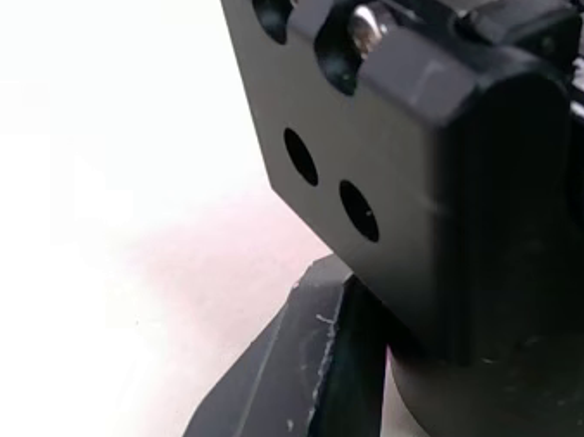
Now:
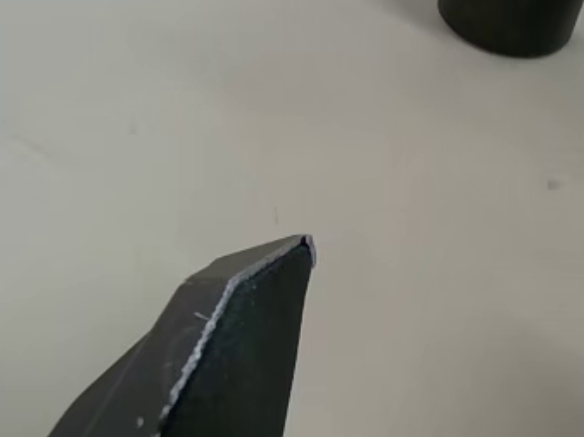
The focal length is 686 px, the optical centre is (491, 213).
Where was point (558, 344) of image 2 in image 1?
out of view
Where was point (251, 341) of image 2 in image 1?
on the gripper
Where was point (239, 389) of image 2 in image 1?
on the gripper
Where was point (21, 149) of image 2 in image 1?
out of view
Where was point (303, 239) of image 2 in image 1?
on the gripper
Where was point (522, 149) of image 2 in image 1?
out of view
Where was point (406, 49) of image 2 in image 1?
out of view
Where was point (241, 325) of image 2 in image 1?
on the gripper
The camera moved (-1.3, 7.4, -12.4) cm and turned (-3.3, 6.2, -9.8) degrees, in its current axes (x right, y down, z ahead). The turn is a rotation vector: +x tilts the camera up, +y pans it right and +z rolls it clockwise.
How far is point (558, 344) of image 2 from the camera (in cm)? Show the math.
In image 1: out of view, so can't triangulate
Depth ≈ 14.8 cm
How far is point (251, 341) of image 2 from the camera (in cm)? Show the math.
In image 1: it moves with the camera, so can't triangulate
Depth ≈ 7.6 cm
